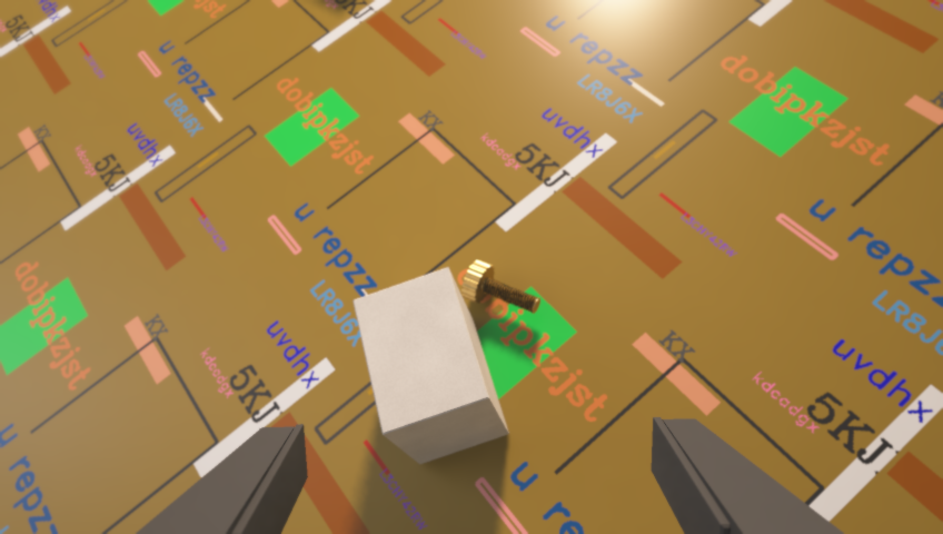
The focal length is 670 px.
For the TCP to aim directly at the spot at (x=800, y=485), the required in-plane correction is 12.6 centimeters right and 7.0 centimeters down.
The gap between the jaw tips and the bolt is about 17.2 centimeters.
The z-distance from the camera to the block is 25.0 centimeters.
